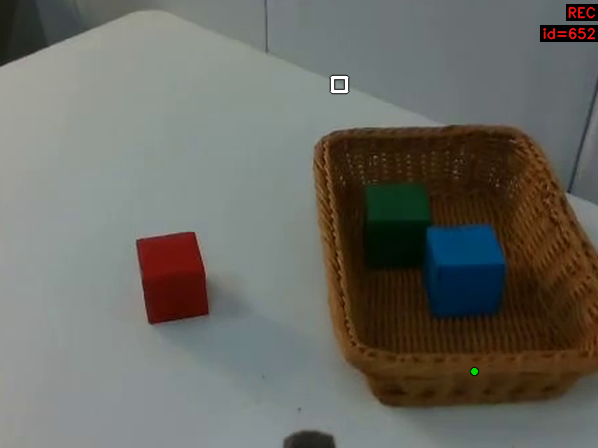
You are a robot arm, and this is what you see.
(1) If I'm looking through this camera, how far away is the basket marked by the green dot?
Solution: 20.4 inches
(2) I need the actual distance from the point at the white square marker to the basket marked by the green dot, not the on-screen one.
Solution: 19.7 inches
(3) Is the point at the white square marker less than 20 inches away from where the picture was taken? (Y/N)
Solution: N
